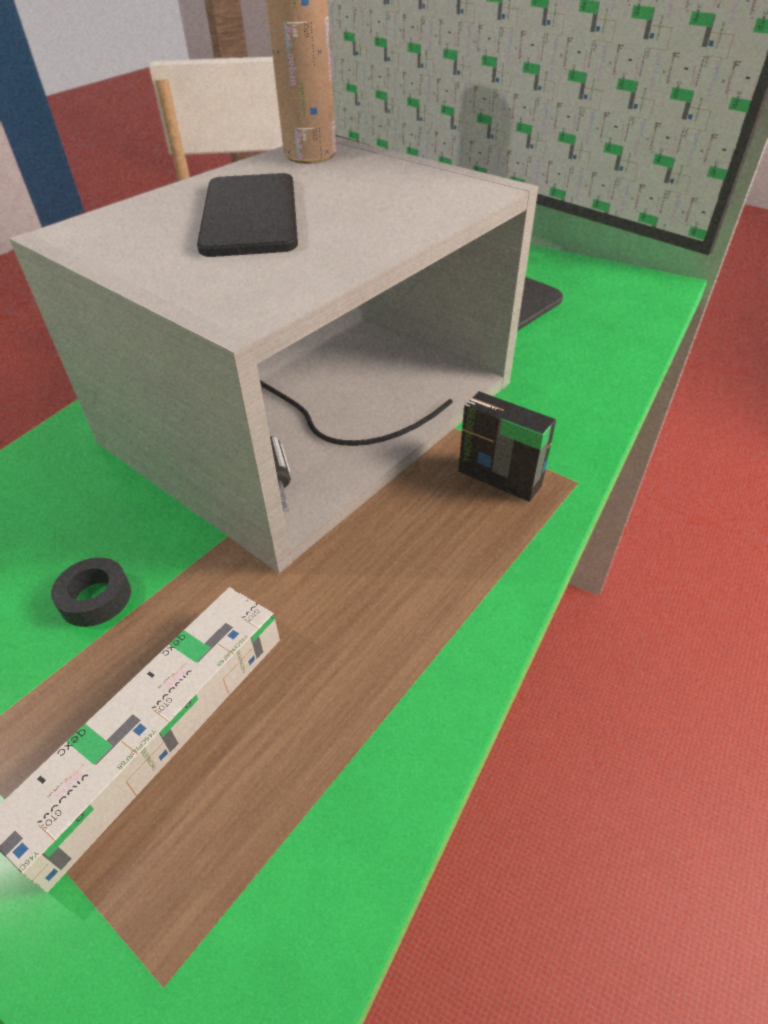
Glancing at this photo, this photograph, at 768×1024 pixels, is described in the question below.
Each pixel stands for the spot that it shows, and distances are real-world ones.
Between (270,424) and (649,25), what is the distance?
1.624 ft

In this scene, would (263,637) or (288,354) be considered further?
(288,354)

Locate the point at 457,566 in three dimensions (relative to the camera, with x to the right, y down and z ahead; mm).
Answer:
(62, 46, 539)

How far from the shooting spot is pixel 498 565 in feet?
1.769

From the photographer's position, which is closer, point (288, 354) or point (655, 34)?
point (655, 34)

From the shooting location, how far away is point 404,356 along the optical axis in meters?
0.742

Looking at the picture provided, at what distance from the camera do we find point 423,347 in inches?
29.72

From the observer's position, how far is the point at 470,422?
57.4 cm

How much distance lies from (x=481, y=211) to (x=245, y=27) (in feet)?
15.999

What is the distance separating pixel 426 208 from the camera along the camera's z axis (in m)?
0.546

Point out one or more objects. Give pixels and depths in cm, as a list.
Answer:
- box (131, 739): 39.8 cm

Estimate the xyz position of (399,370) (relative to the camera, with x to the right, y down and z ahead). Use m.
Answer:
(0.017, -0.160, 0.721)

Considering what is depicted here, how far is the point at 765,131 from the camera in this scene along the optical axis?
76.4cm

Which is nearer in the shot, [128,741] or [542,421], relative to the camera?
[128,741]

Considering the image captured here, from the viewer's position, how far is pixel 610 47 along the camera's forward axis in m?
0.593

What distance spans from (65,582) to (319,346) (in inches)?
15.64

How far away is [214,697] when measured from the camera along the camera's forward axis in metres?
0.442

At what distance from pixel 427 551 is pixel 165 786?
10.53 inches
